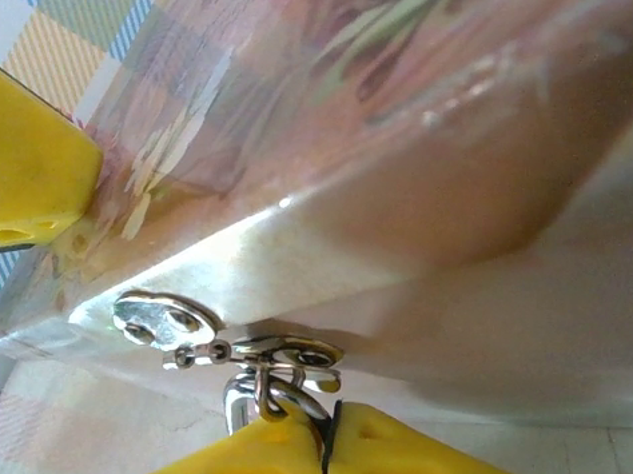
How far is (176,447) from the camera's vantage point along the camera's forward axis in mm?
214

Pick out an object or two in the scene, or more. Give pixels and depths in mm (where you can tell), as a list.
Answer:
- metal hasp (168, 321): 75 mm
- pink picture tin (428, 88)
- padlock (235, 398)

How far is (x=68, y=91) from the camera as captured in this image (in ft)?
2.072

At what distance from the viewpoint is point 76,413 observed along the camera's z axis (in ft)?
1.112

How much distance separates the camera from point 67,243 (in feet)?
0.373

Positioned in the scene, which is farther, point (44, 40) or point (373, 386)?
point (44, 40)

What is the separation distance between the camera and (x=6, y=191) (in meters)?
0.113

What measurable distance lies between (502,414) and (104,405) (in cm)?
26.6

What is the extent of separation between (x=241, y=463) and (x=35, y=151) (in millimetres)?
82

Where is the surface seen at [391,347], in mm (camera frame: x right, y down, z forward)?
(11, 16, 77)

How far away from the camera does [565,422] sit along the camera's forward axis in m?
0.095

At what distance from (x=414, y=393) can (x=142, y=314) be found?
0.052m

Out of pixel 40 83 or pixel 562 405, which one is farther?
pixel 40 83

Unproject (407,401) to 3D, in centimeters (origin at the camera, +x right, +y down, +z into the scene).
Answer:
(1.8, 3.3, 10.5)

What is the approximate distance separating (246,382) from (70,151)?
0.214ft

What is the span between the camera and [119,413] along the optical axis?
0.281 m

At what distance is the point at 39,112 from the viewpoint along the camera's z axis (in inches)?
4.50
